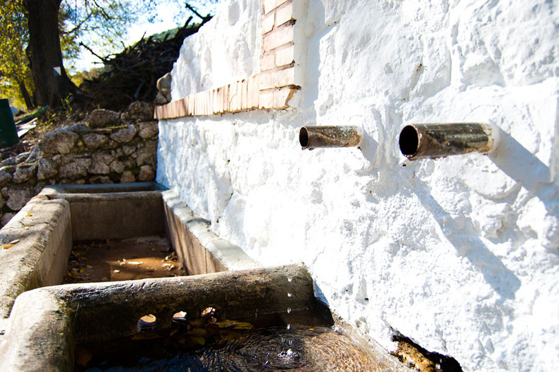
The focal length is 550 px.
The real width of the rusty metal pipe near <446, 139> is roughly 0.053 m.
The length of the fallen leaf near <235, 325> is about 0.090 m.
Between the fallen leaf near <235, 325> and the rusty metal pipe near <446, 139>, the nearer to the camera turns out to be the rusty metal pipe.
